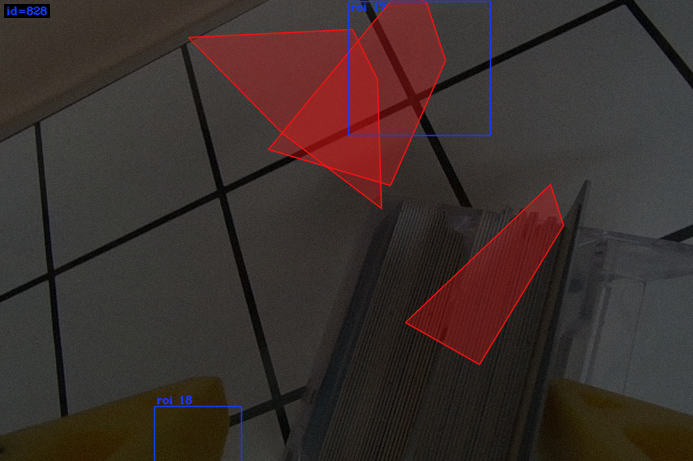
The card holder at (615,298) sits 11.0 cm from the gripper's fingertips.
